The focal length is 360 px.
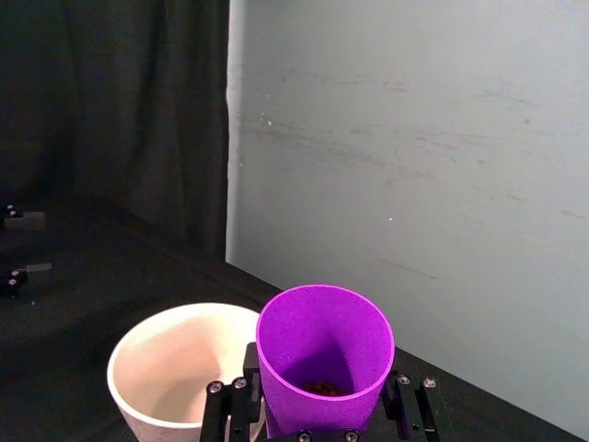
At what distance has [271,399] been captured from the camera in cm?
12.5

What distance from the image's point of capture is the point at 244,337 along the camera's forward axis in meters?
0.331

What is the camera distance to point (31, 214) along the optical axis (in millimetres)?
380

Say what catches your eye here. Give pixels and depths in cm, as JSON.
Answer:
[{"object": "cup", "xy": [324, 354], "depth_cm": 16.1}, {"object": "pale bowl", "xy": [176, 364], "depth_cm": 32.2}]

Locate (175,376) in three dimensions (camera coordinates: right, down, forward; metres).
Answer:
(-0.105, 0.137, 0.319)

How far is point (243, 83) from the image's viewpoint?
34.02 inches

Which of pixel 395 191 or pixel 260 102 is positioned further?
pixel 260 102

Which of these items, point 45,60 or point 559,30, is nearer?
point 559,30

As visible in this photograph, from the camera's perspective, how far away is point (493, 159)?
587 mm

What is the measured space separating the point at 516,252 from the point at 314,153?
43.0cm

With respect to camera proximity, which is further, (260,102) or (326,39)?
(260,102)

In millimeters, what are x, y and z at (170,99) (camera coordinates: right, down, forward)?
(-277, -273, 810)

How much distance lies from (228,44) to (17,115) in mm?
465

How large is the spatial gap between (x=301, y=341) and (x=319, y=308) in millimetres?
18

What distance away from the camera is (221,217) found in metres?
1.012

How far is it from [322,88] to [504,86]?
0.332 m

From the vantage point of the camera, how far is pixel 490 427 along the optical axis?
0.323 metres

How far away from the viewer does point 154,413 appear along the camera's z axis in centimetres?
28.7
